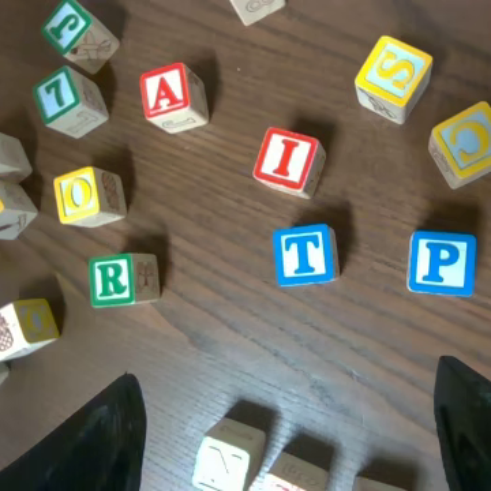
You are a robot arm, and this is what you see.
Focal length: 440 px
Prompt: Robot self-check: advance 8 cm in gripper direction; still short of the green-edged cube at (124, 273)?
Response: yes

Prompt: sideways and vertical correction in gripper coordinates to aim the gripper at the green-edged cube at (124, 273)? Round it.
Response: In the end effector's frame, pointing the fingers straight at the green-edged cube at (124, 273) calls for a shift of 9 cm to the left and 5 cm down.

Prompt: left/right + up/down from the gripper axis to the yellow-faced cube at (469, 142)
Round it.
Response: Move 9 cm to the right and 3 cm up.

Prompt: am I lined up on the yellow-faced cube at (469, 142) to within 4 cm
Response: no

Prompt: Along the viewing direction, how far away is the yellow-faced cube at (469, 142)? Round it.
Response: Roughly 21 cm from the viewpoint.

